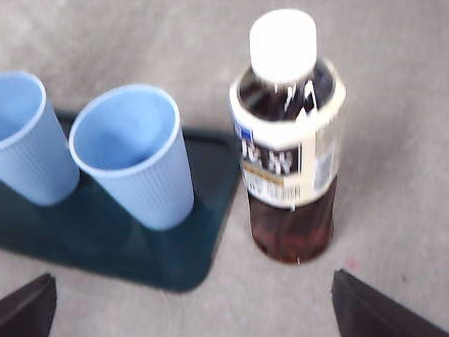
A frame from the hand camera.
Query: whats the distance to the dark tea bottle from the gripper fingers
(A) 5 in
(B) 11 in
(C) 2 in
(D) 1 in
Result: (A) 5 in
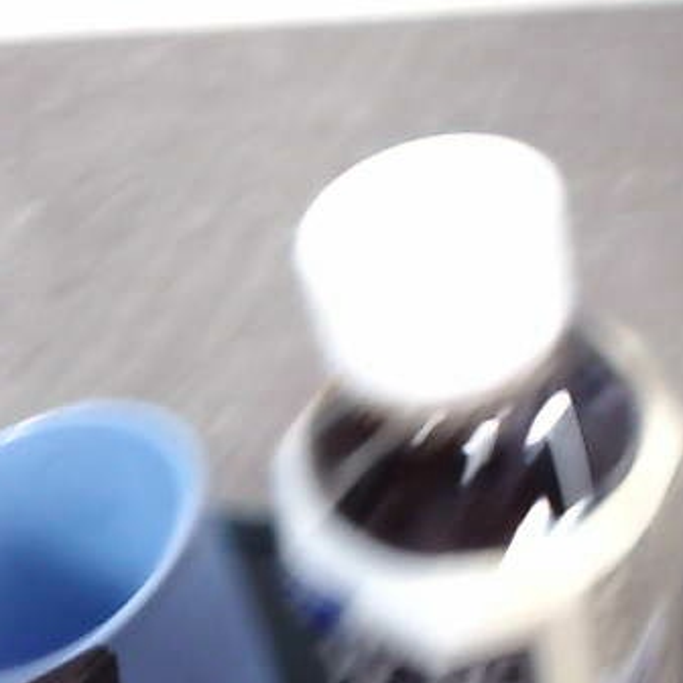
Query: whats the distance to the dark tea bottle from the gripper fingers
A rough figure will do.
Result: 1 in
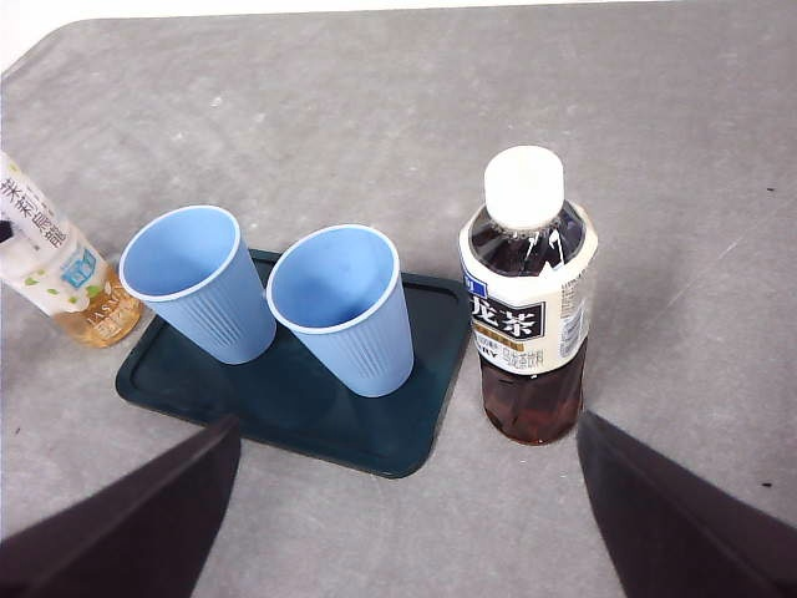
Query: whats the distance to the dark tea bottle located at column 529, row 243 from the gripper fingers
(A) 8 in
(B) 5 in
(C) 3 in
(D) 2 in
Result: (B) 5 in
